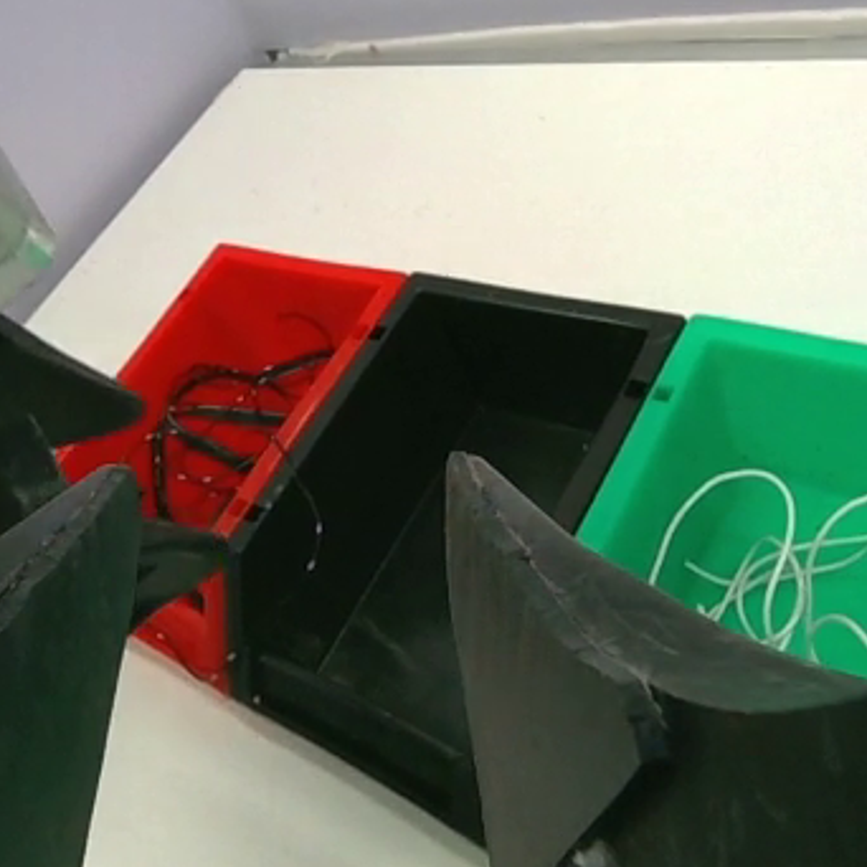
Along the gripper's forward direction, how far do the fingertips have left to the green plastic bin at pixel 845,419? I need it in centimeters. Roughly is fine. around 10 cm
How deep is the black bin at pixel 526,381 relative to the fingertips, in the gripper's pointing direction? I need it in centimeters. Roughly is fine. around 17 cm
